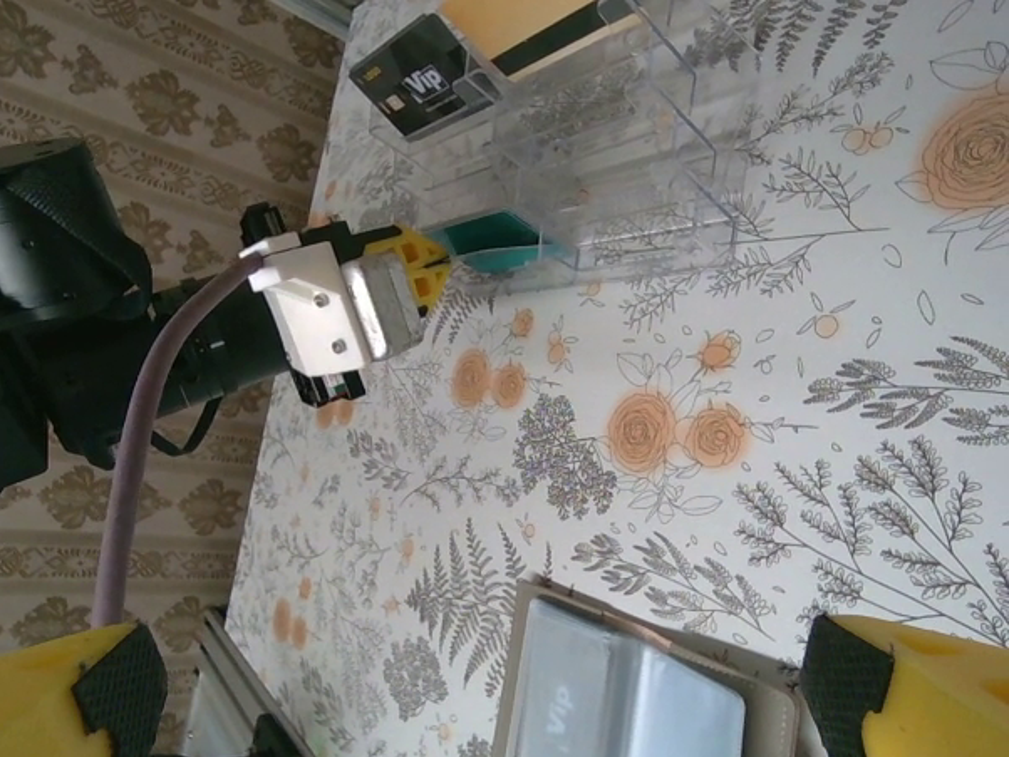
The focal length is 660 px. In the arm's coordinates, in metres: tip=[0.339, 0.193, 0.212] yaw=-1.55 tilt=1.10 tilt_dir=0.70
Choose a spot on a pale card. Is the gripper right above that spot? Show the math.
Pale card: at (567, 717)
Spot straight below the gripper: (954, 627)
Offset right in the picture ≈ -0.168 m
Offset up in the picture ≈ -0.040 m
Picture right, in the arm's axes = (cos(yaw), sin(yaw)) = (cos(-1.55), sin(-1.55)) = (0.021, -1.000)
Picture up, in the arm's axes = (-sin(yaw), cos(yaw)) = (1.000, 0.021)
Move = offset right × picture right + offset up × picture up = -0.168 × (0.021, -1.000) + (-0.040) × (1.000, 0.021) = (-0.044, 0.167) m
Goal = tip + move = (0.339, 0.193) + (-0.044, 0.167) = (0.295, 0.360) m
Length of the move = √((-0.044)² + 0.167²) = 0.173 m
Lined up (within 0.02 m)? 0.173 ≥ 0.02, so no
